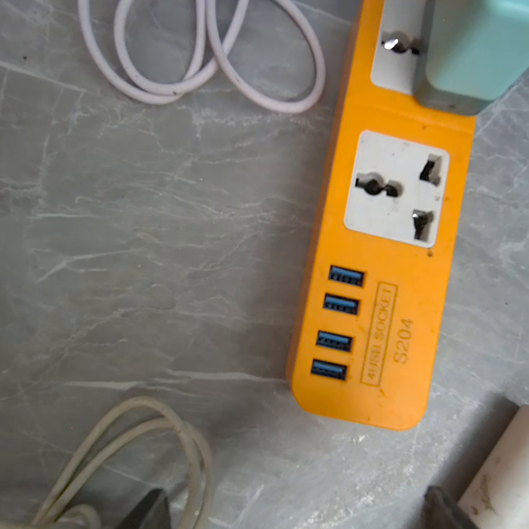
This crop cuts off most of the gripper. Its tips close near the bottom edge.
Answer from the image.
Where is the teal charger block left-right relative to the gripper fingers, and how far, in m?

0.051 meters right.

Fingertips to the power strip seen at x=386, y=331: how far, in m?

0.060 meters.

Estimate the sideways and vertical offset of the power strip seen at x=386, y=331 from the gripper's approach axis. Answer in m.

0.031 meters right, 0.022 meters up.

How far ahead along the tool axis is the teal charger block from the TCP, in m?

0.050 meters.

